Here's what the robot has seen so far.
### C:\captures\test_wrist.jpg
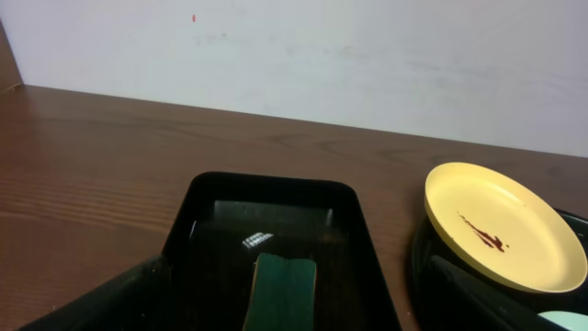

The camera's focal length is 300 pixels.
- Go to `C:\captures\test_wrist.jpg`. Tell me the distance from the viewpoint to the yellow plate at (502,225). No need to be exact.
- 361 mm
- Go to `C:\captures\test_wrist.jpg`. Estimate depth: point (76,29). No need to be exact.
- 535 mm
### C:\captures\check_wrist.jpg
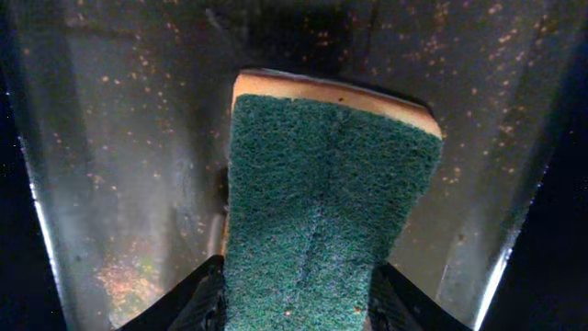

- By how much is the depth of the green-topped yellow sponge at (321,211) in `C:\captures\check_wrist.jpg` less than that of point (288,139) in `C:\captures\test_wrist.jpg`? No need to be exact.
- 448 mm
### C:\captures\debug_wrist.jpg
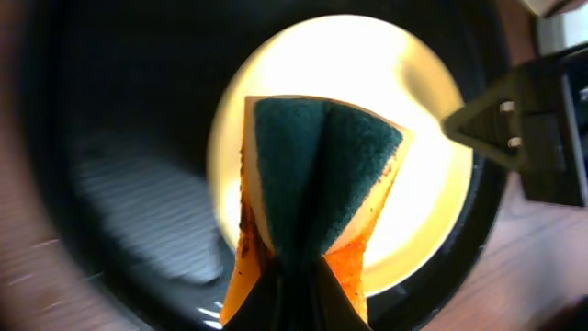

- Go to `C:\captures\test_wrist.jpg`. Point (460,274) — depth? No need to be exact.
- 78 mm
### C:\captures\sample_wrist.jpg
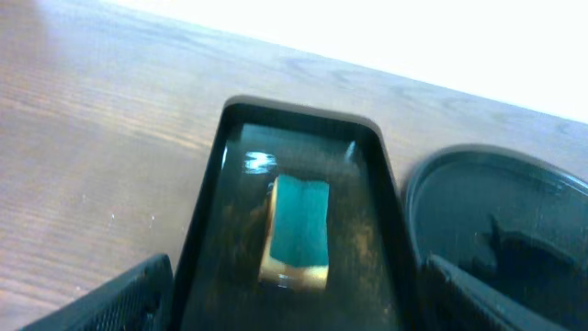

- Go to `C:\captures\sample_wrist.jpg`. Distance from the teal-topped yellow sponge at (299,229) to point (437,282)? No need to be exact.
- 173 mm
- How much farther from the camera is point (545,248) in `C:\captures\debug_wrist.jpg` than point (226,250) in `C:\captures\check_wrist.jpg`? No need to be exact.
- 253 mm
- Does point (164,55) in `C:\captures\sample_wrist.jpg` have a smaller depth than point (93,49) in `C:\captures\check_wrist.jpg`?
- no
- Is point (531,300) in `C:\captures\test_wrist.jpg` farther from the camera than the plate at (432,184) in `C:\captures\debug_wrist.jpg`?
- yes
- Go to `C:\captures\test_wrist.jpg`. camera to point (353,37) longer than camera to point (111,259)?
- yes
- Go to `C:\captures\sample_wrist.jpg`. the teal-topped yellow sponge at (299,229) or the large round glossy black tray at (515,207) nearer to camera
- the teal-topped yellow sponge
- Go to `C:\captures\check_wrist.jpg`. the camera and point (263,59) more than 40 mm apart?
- yes
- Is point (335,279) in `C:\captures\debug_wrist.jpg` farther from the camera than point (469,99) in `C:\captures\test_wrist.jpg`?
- no
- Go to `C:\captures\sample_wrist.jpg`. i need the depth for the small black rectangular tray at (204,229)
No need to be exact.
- 265 mm
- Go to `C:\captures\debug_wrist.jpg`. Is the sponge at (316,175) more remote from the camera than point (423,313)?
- no
